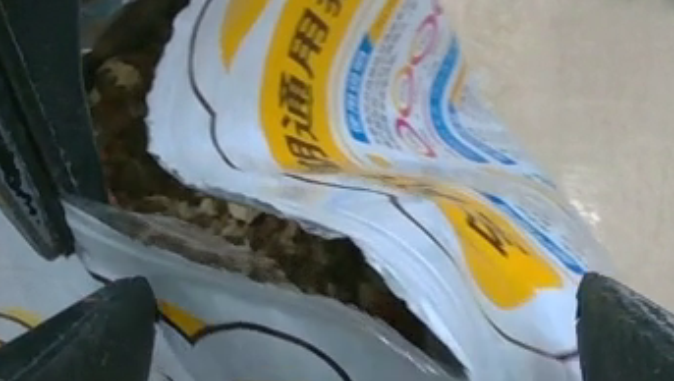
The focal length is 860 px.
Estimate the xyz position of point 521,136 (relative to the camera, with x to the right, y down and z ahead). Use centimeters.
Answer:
(10.0, -2.9, 46.1)

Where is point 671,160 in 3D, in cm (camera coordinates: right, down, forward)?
(17.5, -1.6, 44.1)

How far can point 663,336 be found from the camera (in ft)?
0.363

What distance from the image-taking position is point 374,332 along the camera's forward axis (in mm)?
143

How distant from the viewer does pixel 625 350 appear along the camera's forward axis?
118 mm

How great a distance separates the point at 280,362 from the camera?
15.1 cm

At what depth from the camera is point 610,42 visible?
47.5cm

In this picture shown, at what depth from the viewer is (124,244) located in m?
0.148

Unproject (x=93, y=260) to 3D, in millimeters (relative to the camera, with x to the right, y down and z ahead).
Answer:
(-44, 12, 155)

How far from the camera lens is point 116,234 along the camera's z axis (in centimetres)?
14.7

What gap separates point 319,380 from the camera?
0.496ft

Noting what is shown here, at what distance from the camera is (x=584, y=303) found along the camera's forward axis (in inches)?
5.64
